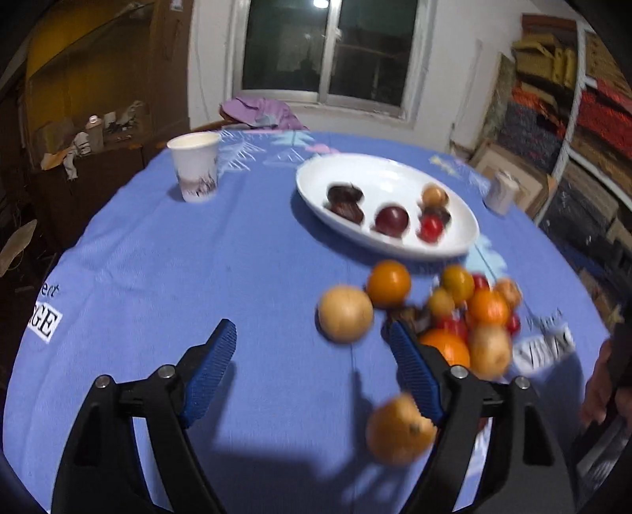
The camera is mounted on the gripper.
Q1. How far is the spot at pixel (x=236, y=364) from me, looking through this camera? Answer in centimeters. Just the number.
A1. 15.1

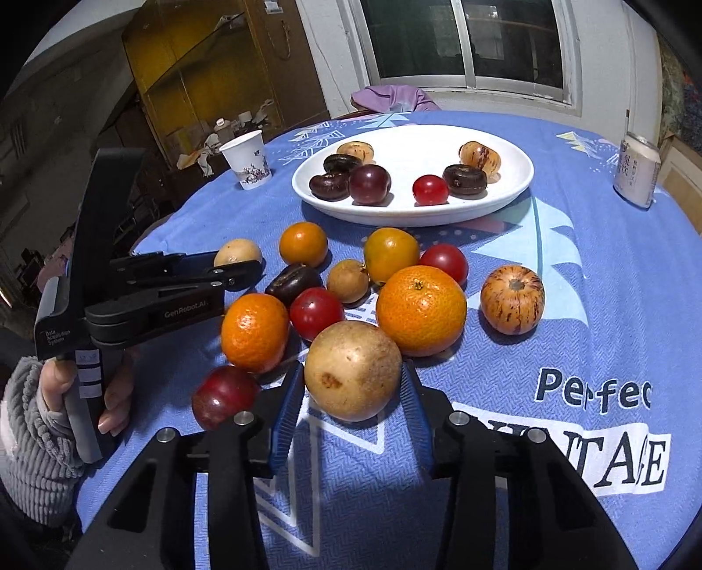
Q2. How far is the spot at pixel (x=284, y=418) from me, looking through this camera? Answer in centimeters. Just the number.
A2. 8.4

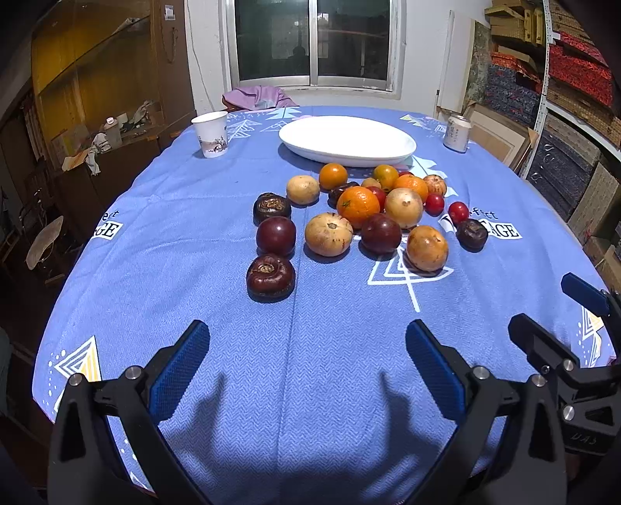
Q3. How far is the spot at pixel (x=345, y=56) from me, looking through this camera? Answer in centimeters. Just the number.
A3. 118.7

